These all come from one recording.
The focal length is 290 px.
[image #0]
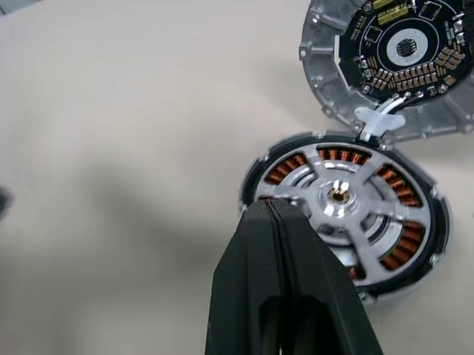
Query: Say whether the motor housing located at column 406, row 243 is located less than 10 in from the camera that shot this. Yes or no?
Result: yes
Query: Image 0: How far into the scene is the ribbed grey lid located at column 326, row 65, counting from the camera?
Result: The ribbed grey lid located at column 326, row 65 sits about 5.7 in away.
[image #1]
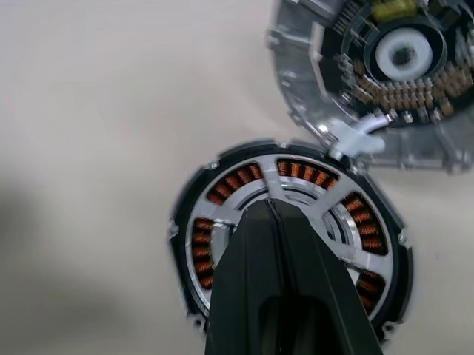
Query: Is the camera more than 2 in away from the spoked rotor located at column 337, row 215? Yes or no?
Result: yes
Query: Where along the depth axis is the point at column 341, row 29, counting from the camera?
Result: 3.9 in, roughly.
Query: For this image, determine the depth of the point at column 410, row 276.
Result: Looks like 4.0 in.
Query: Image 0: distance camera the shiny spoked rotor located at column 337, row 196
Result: 5.5 in or so.
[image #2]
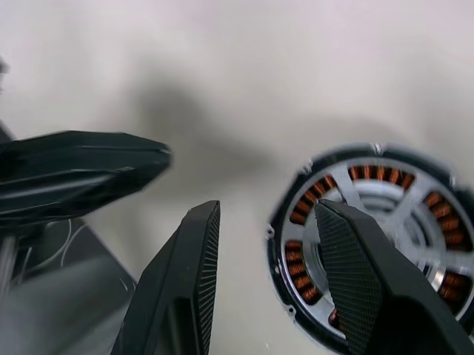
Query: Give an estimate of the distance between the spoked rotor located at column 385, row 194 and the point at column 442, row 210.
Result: The distance is about 0.8 in.
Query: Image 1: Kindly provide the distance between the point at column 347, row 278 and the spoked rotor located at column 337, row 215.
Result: They're about 2.3 in apart.
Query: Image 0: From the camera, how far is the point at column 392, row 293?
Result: That's 4.2 in.
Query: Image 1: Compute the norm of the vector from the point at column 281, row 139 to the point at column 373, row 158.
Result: Approximately 2.3 in.
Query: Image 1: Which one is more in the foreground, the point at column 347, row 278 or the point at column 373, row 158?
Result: The point at column 347, row 278, it seems.
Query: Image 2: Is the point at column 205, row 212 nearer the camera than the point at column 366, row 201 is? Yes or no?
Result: yes
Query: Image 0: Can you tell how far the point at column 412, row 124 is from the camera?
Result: The depth is 5.5 in.
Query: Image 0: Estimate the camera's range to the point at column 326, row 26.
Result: It's about 5.2 in away.
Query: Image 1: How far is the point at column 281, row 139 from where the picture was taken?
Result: 6.6 in from the camera.
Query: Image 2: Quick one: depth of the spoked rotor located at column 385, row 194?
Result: Its depth is about 4.5 in.
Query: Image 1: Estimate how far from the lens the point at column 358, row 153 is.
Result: The point at column 358, row 153 sits about 4.8 in away.
